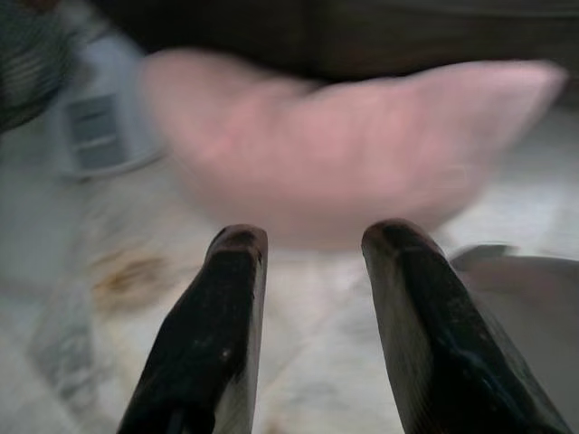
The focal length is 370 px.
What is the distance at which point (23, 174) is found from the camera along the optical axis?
88.1 centimetres

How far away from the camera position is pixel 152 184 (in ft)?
2.739

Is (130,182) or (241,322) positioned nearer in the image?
(241,322)

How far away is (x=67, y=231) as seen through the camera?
85.6cm

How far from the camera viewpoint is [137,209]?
839 millimetres

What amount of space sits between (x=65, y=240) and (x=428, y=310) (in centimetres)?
96.7

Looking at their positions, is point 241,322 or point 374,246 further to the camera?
point 374,246

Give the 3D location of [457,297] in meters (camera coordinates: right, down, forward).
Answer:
(0.028, 0.014, 0.062)

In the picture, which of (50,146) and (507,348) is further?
(50,146)

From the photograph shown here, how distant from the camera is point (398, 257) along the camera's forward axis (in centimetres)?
7.4

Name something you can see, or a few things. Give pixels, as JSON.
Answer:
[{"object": "pale marble floor", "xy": [80, 297]}]

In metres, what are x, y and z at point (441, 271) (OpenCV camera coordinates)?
(0.028, 0.010, 0.068)

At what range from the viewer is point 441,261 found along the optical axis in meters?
0.072

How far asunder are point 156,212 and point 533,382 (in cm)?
84.6

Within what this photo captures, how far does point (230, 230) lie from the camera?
8.7 cm

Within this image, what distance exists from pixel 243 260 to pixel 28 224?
3.312 ft

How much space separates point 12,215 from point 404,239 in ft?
3.462

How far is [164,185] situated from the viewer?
2.712 feet
